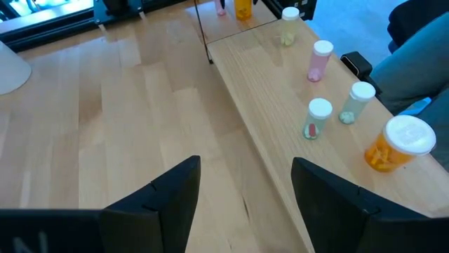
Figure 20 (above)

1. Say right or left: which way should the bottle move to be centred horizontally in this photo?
left
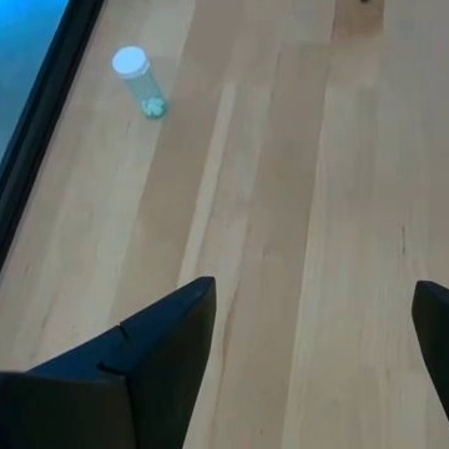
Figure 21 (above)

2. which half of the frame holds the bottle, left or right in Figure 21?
left
